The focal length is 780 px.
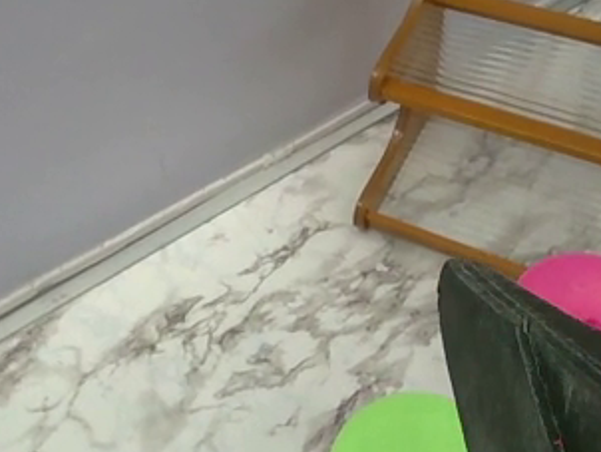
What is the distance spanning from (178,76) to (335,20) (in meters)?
0.172

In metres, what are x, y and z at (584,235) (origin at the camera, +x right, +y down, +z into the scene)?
(0.260, 0.008, 0.738)

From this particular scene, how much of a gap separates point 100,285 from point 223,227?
13.4 centimetres

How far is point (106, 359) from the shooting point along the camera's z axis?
711 mm

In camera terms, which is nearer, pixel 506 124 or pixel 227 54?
pixel 506 124

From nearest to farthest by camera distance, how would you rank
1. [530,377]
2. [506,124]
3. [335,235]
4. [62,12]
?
[530,377] < [62,12] < [506,124] < [335,235]

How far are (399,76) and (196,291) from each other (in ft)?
0.899

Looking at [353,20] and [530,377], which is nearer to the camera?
[530,377]

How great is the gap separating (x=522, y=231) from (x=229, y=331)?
288mm

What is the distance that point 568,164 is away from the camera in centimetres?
78.5

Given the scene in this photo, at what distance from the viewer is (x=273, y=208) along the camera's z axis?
78.9cm

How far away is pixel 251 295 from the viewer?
736mm

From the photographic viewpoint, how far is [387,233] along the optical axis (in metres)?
0.759

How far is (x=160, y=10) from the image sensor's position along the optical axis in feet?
2.063

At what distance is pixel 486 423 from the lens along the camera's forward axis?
0.128 metres

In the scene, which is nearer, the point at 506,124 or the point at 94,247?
the point at 506,124

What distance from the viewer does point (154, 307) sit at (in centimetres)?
73.8

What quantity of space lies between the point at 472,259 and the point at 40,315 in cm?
41.0

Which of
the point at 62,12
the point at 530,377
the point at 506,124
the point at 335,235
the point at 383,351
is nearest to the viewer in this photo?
the point at 530,377

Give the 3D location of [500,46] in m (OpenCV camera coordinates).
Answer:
(0.178, -0.161, 0.703)

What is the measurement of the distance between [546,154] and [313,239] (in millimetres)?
250

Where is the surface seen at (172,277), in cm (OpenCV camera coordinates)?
(-12.5, 5.0, 75.3)

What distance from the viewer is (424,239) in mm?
732
